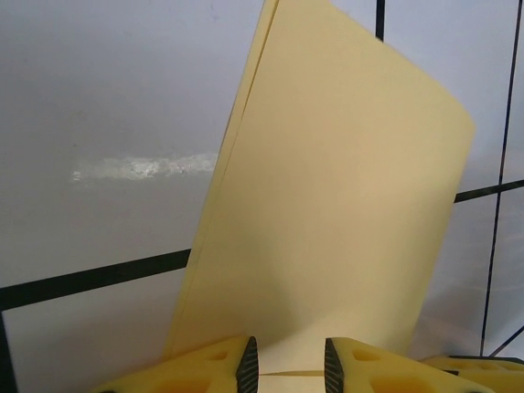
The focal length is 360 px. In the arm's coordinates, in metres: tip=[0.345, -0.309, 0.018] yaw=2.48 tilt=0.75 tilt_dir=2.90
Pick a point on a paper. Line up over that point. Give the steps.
Paper: pixel (333, 210)
Going straight down, the gripper lands at: (272, 342)
Error right in the image ≈ 0.021 m
Error up in the image ≈ 0.034 m
Image right, in the arm's axes = (cos(yaw), sin(yaw)) = (cos(2.48), sin(2.48)) = (-0.789, 0.614)
Image up, in the arm's axes = (-sin(yaw), cos(yaw)) = (-0.614, -0.789)
Move = error right · image right + error up · image up = 0.021 · (-0.789, 0.614) + 0.034 · (-0.614, -0.789) = (-0.037, -0.014) m
Goal = tip + move = (0.345, -0.309) + (-0.037, -0.014) = (0.308, -0.323) m
Distance to move = √((-0.037)² + (-0.014)²) = 0.040 m
Lined up to begin with (within 0.02 m)? 0.040 ≥ 0.02, so no
